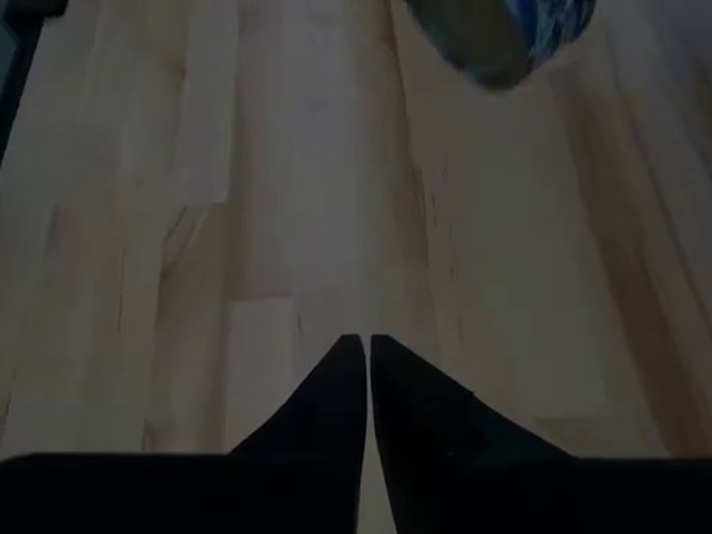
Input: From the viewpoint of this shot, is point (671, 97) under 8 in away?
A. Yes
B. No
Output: B.
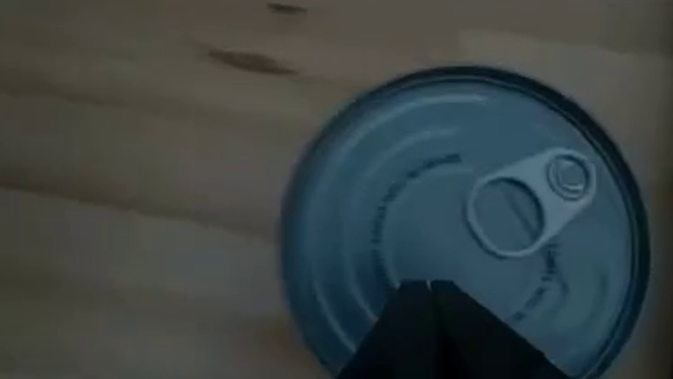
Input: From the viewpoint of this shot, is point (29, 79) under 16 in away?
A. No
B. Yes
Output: B.
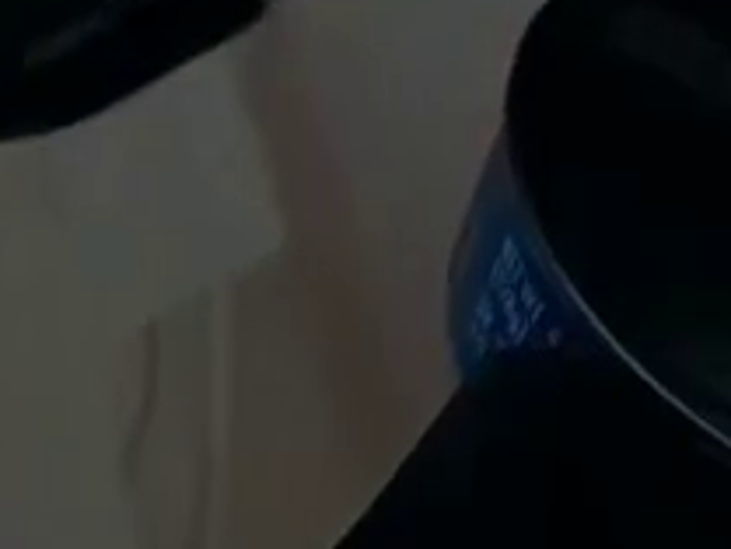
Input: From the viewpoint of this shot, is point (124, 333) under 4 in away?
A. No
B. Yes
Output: A.
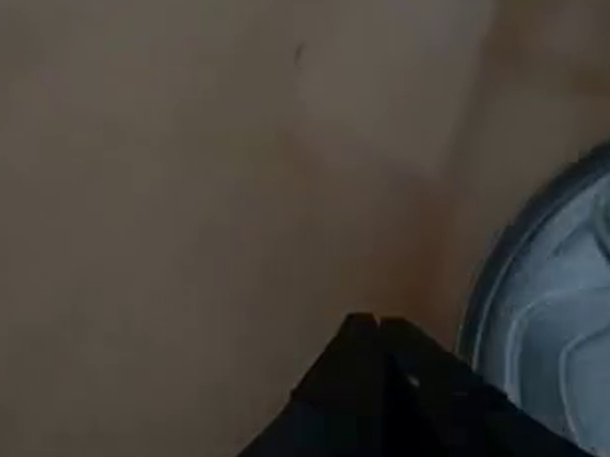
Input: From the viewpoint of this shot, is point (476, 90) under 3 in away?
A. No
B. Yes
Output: A.
